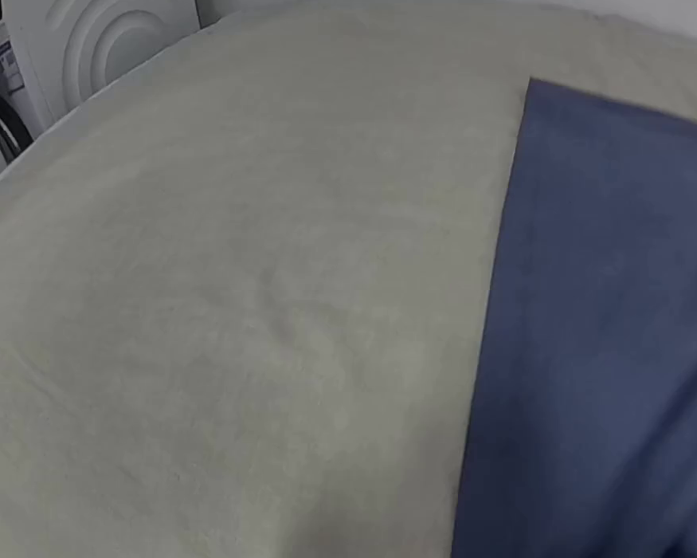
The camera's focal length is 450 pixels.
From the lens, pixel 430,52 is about 21 in away.
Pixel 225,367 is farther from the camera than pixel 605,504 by 4 in.
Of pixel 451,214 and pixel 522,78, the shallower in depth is pixel 451,214.
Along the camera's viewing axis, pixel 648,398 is 7 in out.
